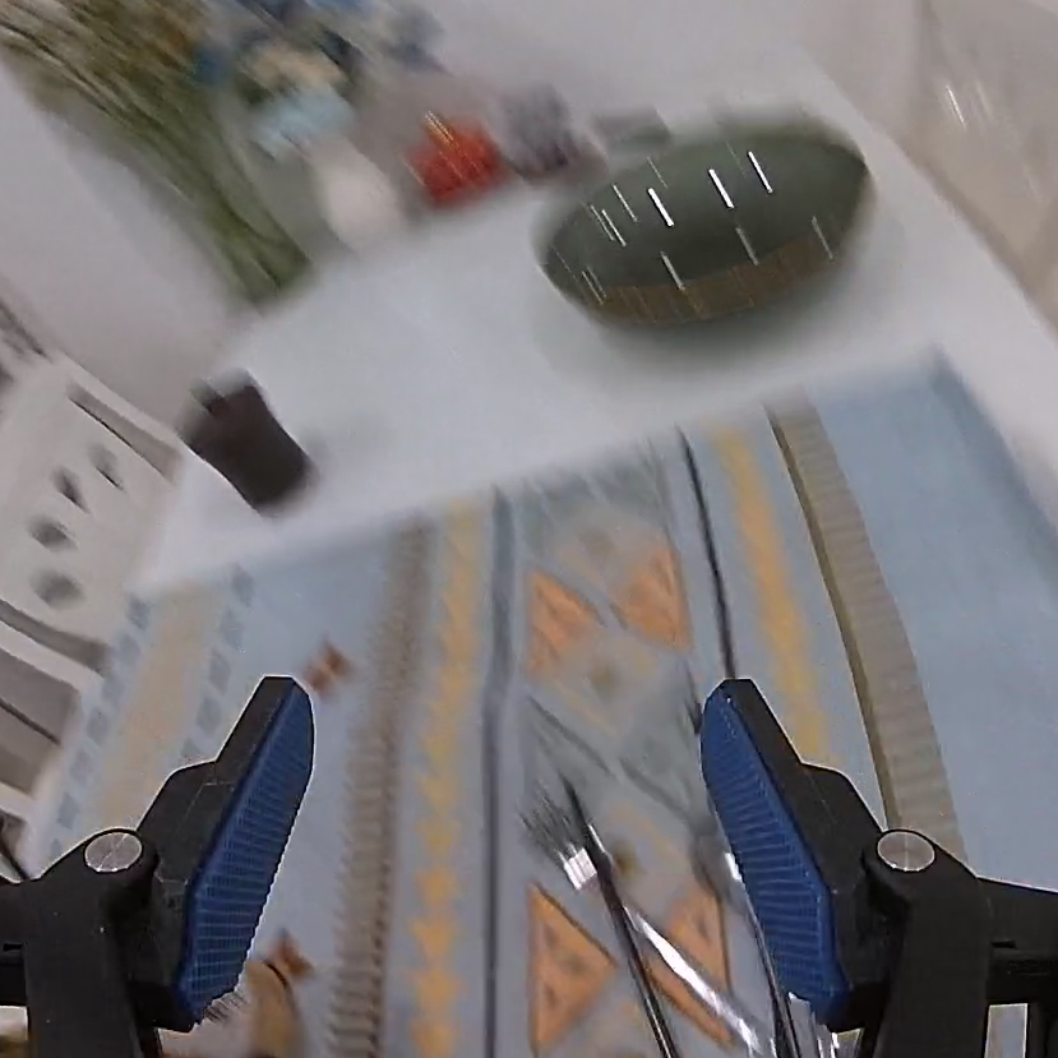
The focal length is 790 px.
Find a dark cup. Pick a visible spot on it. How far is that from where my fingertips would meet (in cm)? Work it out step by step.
Where the fingertips would meet: at (499, 709), depth ≈ 12.9 cm
Dark cup: at (249, 447), depth ≈ 60.6 cm
Ahead = object depth − fingertip depth = 60.6 − 12.9 = 47.7 cm
Right of the fingertips ≈ -19.6 cm
Down from the fingertips ≈ -7.3 cm
Straight-line distance = √(ahead² + right² + down²) = √(47.7² + (-19.6)² + (-7.3)²) = 52.1 cm
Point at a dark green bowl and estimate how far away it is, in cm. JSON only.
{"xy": [702, 243], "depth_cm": 58.9}
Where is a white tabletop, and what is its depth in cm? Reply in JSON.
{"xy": [440, 357], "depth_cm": 69.8}
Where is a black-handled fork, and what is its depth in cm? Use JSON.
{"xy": [627, 934], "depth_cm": 30.6}
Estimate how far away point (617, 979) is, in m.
0.294
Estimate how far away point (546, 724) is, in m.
0.398
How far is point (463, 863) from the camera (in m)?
0.363
